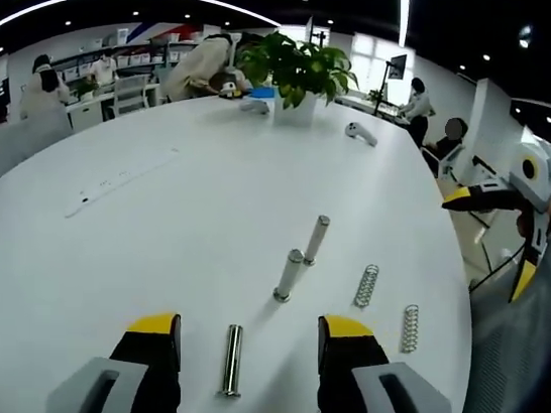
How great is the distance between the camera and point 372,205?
34.2 centimetres

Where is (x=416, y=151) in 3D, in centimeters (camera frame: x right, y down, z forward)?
(67.2, -26.7, 82.8)

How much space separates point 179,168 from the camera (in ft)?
1.147

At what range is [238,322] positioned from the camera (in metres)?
0.156

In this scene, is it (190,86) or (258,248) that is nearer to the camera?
(258,248)

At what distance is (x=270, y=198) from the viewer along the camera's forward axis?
31.0cm

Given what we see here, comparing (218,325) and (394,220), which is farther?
(394,220)

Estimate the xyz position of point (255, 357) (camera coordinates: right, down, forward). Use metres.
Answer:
(-0.013, 0.116, 0.134)

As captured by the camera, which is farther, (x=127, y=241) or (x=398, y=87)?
(x=398, y=87)

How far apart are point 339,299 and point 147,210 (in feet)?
0.849

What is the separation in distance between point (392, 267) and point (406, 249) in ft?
0.183

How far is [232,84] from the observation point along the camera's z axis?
106.0 cm

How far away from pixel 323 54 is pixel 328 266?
627 millimetres

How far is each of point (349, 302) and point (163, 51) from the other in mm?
4756

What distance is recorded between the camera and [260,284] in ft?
0.627

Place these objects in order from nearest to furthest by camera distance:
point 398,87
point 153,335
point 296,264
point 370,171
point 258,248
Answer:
point 153,335
point 296,264
point 258,248
point 370,171
point 398,87

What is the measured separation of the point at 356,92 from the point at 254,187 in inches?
209.57

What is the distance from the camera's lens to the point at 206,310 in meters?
0.159

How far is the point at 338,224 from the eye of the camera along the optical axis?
286 millimetres

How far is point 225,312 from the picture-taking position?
0.161 meters

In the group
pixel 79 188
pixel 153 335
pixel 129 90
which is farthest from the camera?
pixel 129 90

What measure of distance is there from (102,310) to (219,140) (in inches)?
17.36

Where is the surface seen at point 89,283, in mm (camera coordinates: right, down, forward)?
(-188, 77, 144)
